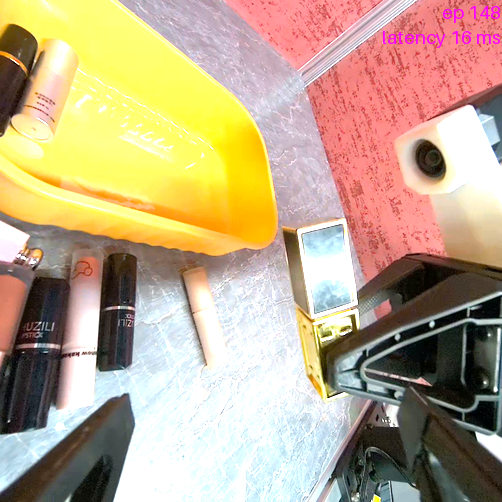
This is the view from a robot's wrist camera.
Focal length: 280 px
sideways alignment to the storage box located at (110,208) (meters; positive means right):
-0.088
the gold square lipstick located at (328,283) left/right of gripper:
right
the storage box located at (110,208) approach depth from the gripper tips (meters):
0.091
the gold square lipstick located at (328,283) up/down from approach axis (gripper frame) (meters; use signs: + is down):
-0.021
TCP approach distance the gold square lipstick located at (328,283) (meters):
0.039
